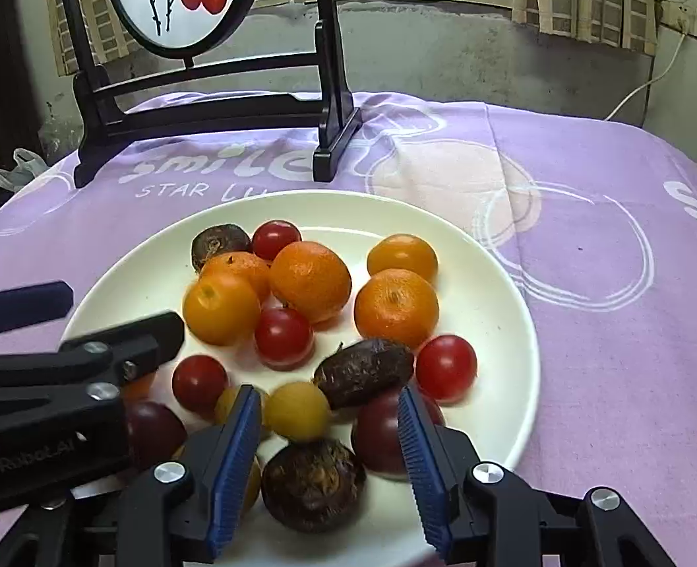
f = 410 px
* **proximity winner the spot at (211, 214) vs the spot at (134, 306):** spot at (134, 306)
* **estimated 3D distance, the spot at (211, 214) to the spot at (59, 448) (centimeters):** 23.1
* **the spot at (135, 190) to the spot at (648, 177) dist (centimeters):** 54.0
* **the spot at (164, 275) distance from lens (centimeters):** 25.8
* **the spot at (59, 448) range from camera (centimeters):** 6.8
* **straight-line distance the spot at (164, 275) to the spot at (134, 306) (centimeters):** 3.1
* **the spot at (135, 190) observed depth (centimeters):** 38.0
